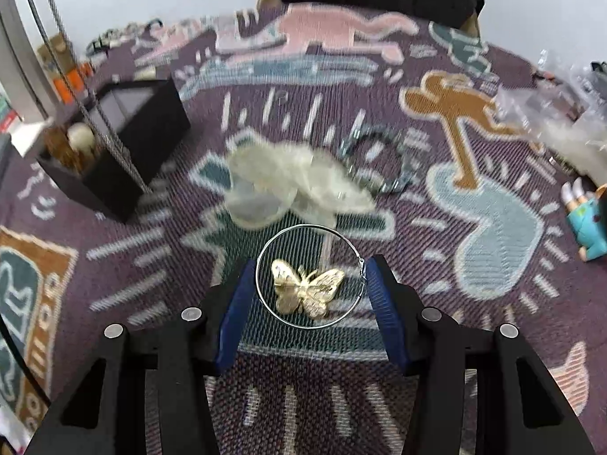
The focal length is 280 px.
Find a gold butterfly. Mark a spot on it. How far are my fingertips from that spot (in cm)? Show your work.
Where the fingertips would meet: pixel (311, 268), depth ≈ 12.9 cm
Gold butterfly: pixel (298, 288), depth ≈ 15.0 cm
Ahead = object depth - fingertip depth = 15.0 - 12.9 = 2.1 cm
Right of the fingertips ≈ -0.7 cm
Down from the fingertips ≈ 1.8 cm
Total distance = √(ahead² + right² + down²) = √(2.1² + (-0.7)² + 1.8²) = 2.9 cm
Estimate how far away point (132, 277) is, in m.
0.15
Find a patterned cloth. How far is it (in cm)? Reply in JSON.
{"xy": [479, 234], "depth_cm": 16.8}
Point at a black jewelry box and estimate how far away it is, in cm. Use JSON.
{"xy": [145, 111], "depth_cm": 17.8}
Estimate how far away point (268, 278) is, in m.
0.16
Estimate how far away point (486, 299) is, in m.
0.14
